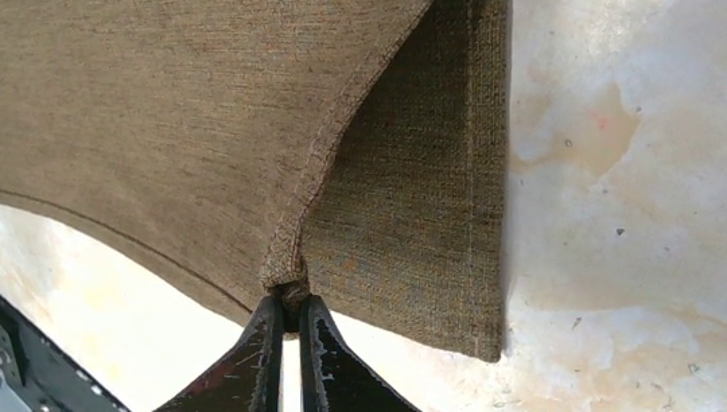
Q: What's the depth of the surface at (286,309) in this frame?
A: 131 millimeters.
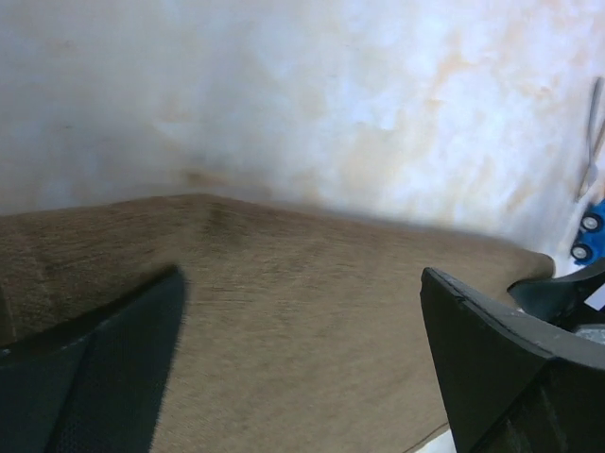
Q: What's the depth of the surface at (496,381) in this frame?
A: 91 millimeters.
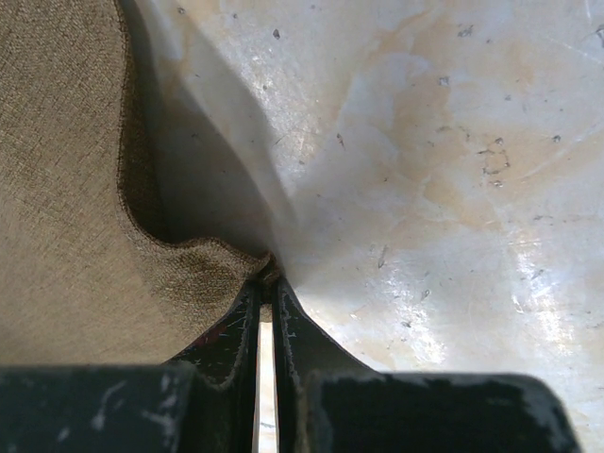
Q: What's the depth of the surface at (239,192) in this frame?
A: 126 millimeters.
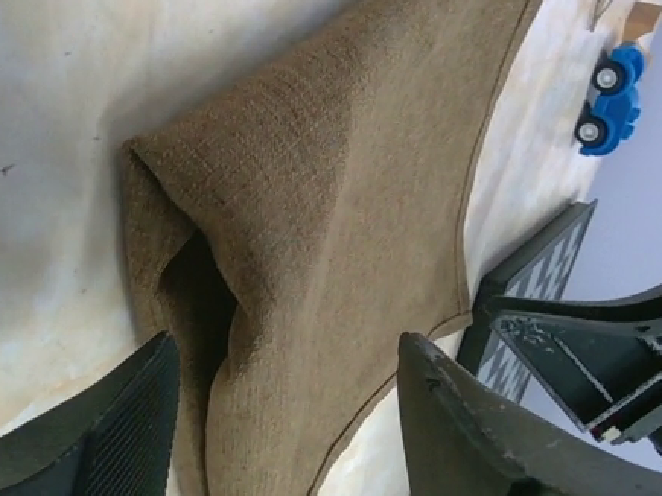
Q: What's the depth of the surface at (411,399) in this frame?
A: 125 millimeters.
